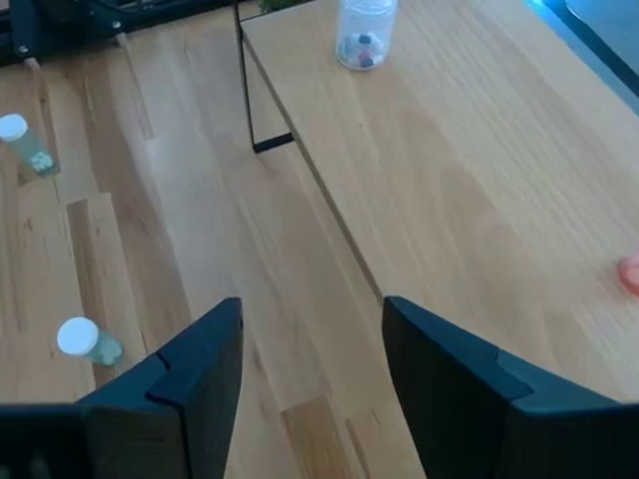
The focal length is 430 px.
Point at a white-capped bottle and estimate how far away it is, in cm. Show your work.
Position in the image: (85, 341)
Endpoints: (86, 357), (95, 325)
Size in the image = sqrt((95 - 86)^2 + (357 - 325)^2) = 33 px
Physical size ≈ 2.2 cm
Depth = focal length * physical size / size in the image = 430 * 2.2 / 33 = 28.7 cm
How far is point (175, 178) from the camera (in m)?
0.43
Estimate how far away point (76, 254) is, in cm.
39.4
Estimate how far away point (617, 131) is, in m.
0.26
